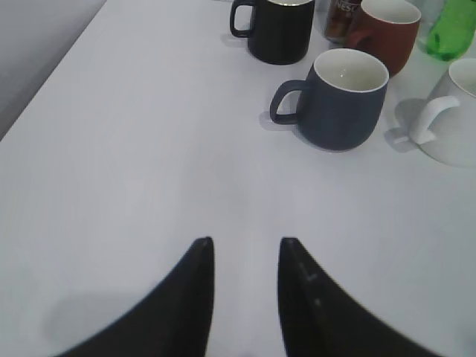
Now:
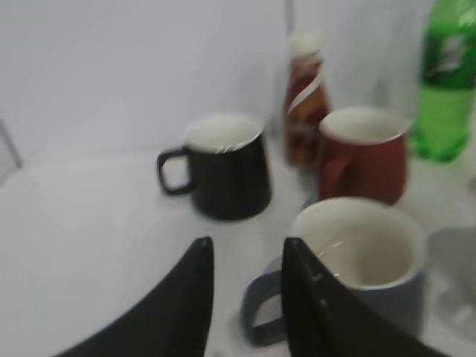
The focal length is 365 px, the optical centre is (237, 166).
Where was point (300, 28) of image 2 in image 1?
out of view
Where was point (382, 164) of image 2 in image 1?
[391, 43]
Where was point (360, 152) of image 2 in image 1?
[378, 30]
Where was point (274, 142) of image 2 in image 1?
[320, 15]
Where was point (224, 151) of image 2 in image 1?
[285, 4]
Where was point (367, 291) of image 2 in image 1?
[346, 92]
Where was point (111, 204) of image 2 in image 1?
[188, 31]
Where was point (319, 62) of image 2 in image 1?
out of view
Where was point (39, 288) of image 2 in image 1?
[143, 70]
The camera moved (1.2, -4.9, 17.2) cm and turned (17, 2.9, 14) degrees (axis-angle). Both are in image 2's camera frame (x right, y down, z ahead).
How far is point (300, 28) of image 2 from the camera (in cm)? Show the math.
Same point in image 1: out of view, so can't triangulate
Depth ~ 46.8 cm
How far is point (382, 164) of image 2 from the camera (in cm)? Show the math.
Same point in image 1: (391, 43)
Lens distortion: small
Without the rotation = (391, 43) rotated by (-17, -2.9, -14) degrees = (342, 128)
Shift in x = 342 - 382 = -40 px
Pixels from centre = 342 - 237 = 105 px
Depth = (focal length * move right - pixels from centre * move ahead) / shift = (365 * 1.2 - 105 * 17.2) / (-40) = (438 - 1806) / (-40) = -1368 / (-40) = 34.2 cm
